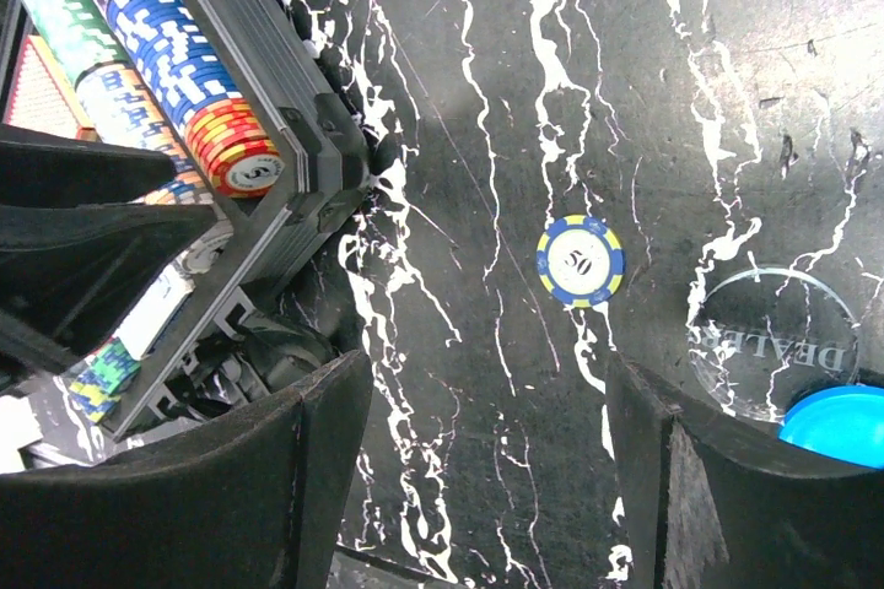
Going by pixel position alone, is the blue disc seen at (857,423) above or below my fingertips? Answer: below
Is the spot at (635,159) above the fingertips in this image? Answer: yes
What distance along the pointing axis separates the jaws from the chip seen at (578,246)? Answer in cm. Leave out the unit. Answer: 7.9
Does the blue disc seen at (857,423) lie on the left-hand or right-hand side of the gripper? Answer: right
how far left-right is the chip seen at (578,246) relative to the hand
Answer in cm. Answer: right by 3.7
